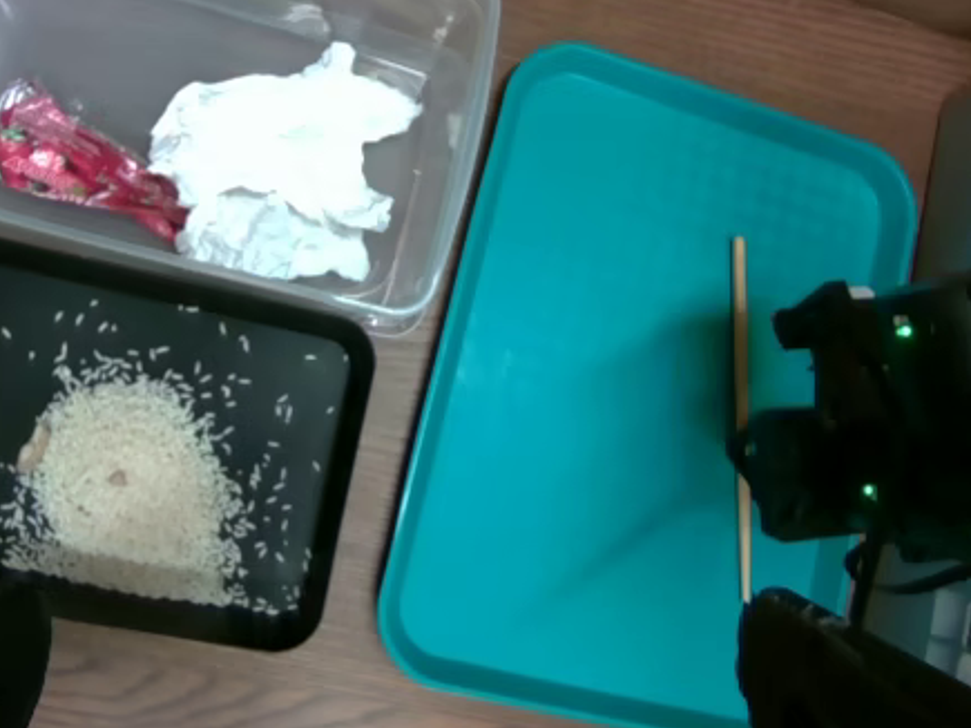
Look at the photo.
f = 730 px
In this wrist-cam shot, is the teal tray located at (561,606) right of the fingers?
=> Yes.
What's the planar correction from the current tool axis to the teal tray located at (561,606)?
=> 10.4 cm to the right, then 26.9 cm down.
